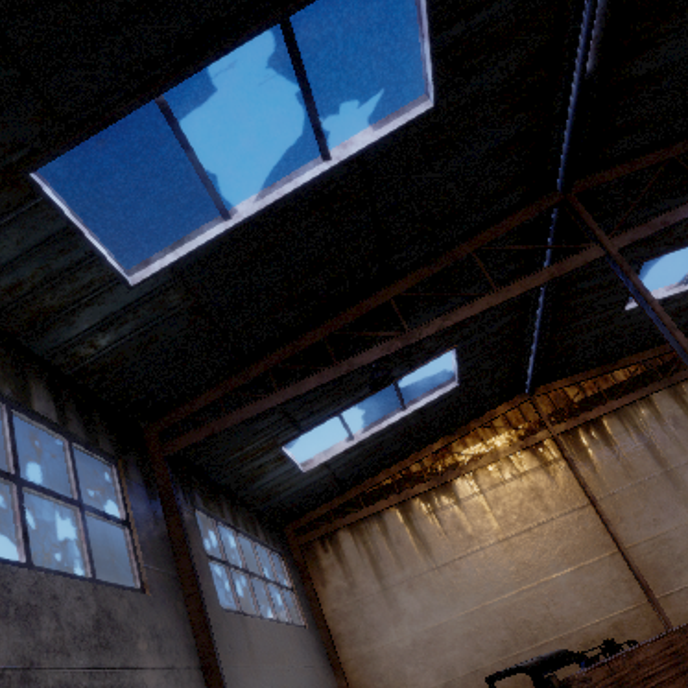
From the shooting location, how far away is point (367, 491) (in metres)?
16.8

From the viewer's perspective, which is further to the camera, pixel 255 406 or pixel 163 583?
pixel 255 406

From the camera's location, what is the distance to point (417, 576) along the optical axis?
15341 millimetres

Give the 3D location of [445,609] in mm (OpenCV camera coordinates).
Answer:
(2650, 7005, 14784)

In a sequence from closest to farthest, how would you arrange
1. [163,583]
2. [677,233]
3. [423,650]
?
[163,583] → [677,233] → [423,650]

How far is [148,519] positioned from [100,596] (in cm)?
215

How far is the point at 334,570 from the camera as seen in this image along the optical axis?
1585 centimetres

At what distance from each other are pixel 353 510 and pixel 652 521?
25.4 feet

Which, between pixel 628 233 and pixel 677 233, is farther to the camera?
pixel 677 233

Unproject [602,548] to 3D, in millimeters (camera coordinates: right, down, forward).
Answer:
(6569, 5288, 14804)

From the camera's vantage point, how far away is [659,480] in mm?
15376

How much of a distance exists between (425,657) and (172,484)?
9102 millimetres

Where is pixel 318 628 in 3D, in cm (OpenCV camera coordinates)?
(-71, 770, 1499)

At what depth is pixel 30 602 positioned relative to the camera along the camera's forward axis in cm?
512

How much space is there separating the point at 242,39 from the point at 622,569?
1438cm

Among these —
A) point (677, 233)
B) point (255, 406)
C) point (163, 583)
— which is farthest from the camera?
point (677, 233)

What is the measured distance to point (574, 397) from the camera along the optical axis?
16.8 metres

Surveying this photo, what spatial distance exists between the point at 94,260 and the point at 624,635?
14258 mm

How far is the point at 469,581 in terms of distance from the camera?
1501cm

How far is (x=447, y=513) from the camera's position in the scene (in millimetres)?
16027

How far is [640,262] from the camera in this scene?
13010mm

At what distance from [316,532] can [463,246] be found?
9680mm

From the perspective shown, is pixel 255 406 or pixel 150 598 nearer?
pixel 150 598
